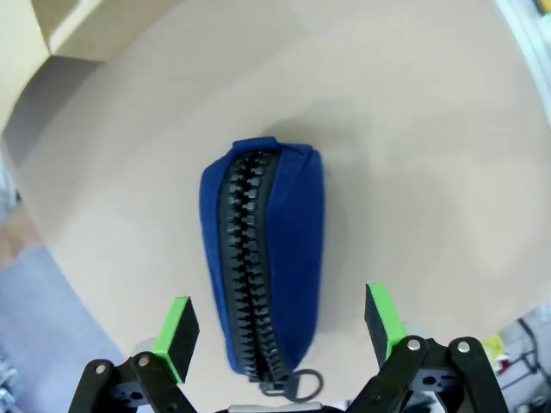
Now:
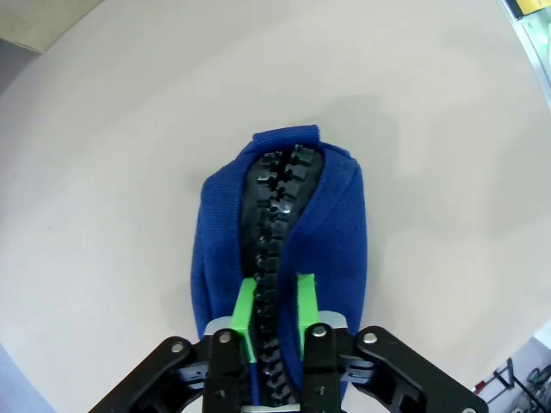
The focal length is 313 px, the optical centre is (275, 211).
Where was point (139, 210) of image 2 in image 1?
[192, 186]
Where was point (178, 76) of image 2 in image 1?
[219, 87]
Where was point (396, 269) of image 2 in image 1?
[385, 241]
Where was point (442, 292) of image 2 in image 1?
[426, 264]
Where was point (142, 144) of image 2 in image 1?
[194, 139]
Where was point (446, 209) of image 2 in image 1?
[430, 196]
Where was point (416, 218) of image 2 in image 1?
[403, 202]
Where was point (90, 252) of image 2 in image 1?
[154, 216]
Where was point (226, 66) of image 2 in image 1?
[255, 81]
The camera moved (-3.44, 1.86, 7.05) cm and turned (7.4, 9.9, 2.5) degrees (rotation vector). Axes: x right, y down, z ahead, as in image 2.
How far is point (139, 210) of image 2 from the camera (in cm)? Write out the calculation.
In image 1: (192, 186)
Lens distortion: too large to triangulate
Depth: about 20.4 cm
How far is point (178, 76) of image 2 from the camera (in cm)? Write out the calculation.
In image 1: (219, 87)
Lens distortion: too large to triangulate
Depth: about 19.2 cm
